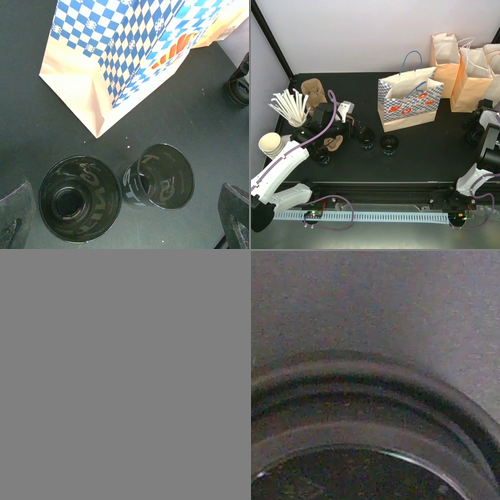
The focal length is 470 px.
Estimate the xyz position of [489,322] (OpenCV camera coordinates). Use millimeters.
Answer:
(27, -12, 118)

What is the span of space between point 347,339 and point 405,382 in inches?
0.68

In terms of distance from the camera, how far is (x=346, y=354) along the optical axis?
112mm

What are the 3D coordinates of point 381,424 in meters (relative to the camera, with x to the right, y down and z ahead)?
(0.001, 0.009, 0.084)

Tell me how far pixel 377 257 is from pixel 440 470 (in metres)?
0.053

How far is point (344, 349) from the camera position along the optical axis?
0.374ft

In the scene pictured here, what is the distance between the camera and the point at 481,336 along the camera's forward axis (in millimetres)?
118

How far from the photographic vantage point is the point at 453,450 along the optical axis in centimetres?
8.9

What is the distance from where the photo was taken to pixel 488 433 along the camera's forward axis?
11.7 centimetres

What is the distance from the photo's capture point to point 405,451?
84mm

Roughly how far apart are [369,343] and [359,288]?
0.042ft

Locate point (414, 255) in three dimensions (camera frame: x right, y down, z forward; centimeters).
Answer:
(0.8, -2.8, 11.4)

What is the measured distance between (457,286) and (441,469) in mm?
49

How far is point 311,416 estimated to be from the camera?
3.40 inches

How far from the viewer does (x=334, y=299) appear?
0.368 feet

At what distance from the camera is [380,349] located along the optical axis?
11.5cm

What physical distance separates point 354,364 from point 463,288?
0.102 feet

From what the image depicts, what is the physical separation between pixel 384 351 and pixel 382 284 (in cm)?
1.6
